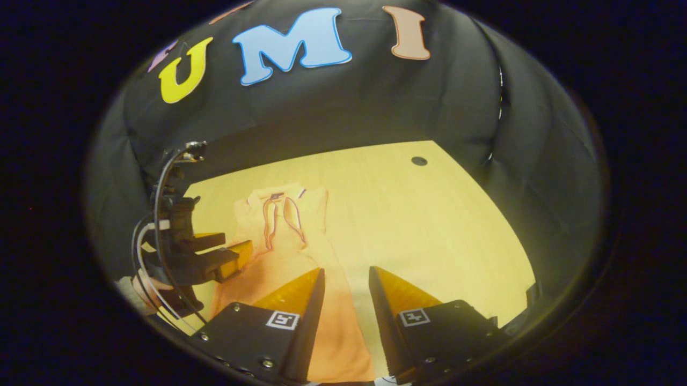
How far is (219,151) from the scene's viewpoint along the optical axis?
1.739 ft

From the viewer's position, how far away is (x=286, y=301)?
0.298 feet

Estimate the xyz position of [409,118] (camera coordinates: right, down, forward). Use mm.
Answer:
(244, -334, 552)

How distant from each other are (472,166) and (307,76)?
853mm

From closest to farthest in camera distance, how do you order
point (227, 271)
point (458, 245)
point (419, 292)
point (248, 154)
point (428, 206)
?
1. point (419, 292)
2. point (227, 271)
3. point (458, 245)
4. point (428, 206)
5. point (248, 154)

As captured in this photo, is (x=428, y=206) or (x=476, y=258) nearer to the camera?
(x=476, y=258)

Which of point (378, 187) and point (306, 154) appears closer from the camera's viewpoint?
point (378, 187)

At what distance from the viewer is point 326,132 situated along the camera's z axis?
1.901 feet

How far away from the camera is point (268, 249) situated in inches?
14.02

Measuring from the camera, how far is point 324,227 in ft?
1.314

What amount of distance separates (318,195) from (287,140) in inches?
11.16

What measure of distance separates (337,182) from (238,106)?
46.4 centimetres

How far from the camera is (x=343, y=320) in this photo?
0.227m

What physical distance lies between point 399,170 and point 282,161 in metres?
0.452

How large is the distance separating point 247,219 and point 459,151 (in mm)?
882

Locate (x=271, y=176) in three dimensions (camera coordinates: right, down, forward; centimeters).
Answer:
(-26.9, -8.6, 59.4)

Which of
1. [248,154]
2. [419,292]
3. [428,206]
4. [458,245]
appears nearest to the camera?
[419,292]

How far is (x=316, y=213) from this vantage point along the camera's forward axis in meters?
0.435

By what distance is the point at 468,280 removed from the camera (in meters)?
0.243

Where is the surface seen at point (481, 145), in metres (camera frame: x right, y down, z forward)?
(0.657, -0.282, 0.598)

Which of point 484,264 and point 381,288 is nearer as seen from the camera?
point 381,288

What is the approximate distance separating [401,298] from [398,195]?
15.22 inches

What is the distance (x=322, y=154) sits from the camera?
66.8 centimetres
